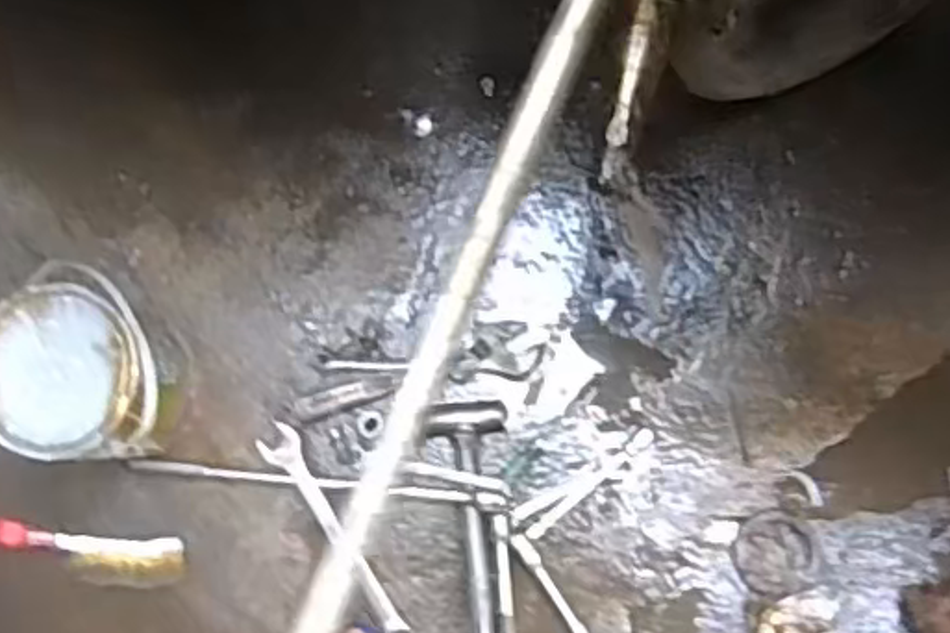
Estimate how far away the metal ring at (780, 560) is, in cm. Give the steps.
Opposite edges: (773, 509), (773, 600)
Real size: about 9.7 cm
Size in pixels = 600 - 509 = 91 px
Focal length: about 1050 px
Distance from the camera = focal length * real size / size in pixels = 1050 * 9.7 / 91 = 111.9 cm
